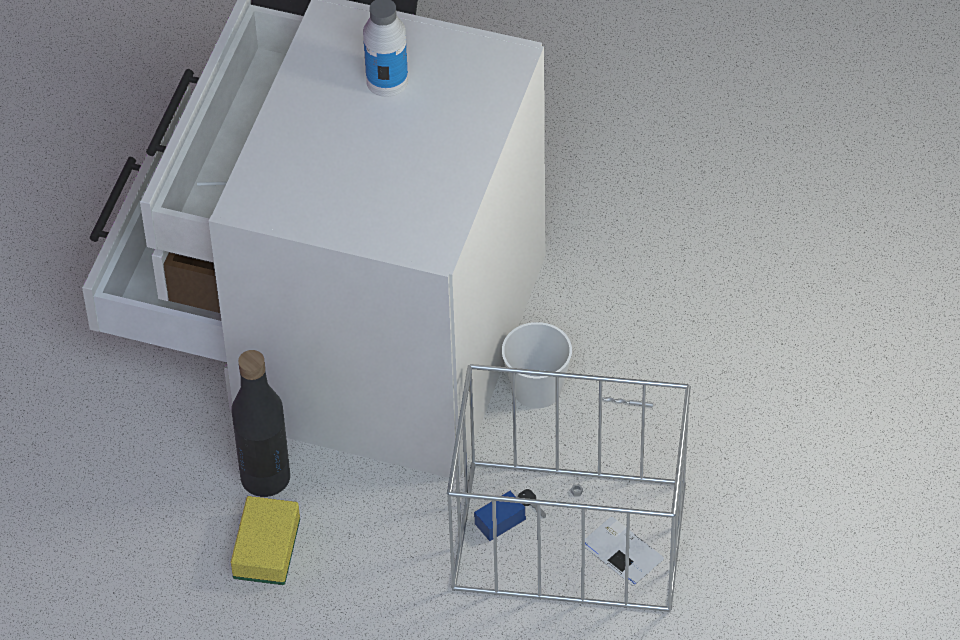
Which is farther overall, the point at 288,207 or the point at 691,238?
the point at 691,238

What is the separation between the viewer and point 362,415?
400.8 cm

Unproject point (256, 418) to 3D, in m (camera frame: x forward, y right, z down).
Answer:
(3.926, -0.258, 0.114)

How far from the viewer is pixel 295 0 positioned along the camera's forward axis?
14.824 feet

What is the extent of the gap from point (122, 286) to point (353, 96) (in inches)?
15.73

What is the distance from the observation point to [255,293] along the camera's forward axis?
12.730 feet

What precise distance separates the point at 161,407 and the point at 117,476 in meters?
0.11

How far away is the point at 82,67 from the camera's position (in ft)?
14.65

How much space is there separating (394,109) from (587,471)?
502mm

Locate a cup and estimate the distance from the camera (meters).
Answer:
[537,354], 4.128 meters

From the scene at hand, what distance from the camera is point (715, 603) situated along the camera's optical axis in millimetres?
3940

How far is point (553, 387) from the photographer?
4.08 m

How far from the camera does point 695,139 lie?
14.338 feet

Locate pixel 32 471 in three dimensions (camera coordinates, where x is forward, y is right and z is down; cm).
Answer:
(407.3, -53.6, 18.1)

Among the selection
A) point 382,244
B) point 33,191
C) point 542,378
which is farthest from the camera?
point 33,191

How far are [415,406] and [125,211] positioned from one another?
433 millimetres

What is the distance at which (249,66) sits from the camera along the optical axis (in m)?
4.06

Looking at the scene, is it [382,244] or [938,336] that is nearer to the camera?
[382,244]

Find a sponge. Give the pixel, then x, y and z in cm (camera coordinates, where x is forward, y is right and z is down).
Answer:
[265,540], at (396.2, -25.0, 25.7)
